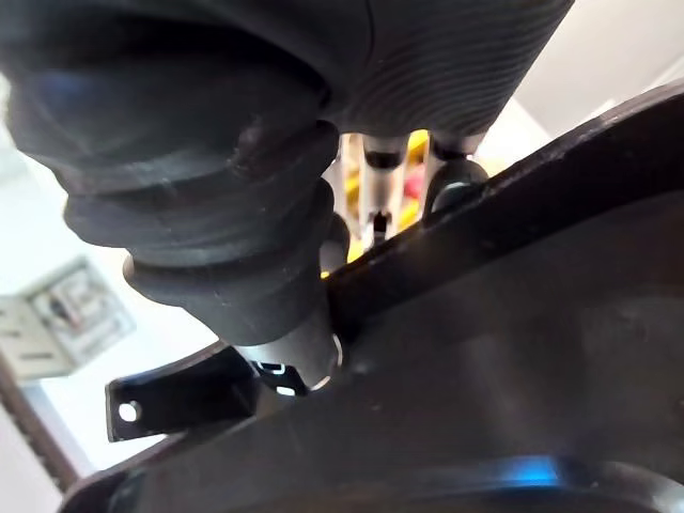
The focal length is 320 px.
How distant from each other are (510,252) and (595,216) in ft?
0.069

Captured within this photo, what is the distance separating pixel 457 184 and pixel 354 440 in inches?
3.40

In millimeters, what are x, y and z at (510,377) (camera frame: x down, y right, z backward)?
(32, 53, -96)

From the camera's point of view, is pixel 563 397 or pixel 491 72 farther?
pixel 563 397

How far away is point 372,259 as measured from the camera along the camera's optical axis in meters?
0.090

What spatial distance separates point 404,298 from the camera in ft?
0.312

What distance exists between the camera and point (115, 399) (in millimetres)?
93

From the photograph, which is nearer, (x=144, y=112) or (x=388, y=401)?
(x=144, y=112)

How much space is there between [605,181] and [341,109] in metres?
0.063

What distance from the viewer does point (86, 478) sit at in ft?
0.486

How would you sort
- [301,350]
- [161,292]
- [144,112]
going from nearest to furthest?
[144,112]
[161,292]
[301,350]

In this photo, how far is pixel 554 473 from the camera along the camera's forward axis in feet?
0.306

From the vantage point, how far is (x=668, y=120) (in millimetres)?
64

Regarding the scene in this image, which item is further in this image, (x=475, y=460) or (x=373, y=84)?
(x=475, y=460)

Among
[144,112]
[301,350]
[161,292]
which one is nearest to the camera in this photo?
[144,112]

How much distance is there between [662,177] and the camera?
0.234 ft

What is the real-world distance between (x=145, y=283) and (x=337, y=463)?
8.6cm

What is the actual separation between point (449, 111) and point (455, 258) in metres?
0.036

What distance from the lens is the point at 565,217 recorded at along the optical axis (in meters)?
0.080

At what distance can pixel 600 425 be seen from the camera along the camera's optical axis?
0.306ft

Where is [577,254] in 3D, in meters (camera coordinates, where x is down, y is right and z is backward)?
(-0.004, 0.064, -0.084)

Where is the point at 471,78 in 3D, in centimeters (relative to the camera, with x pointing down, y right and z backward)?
(-3.8, 2.8, -6.4)

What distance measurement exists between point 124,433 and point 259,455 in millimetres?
44
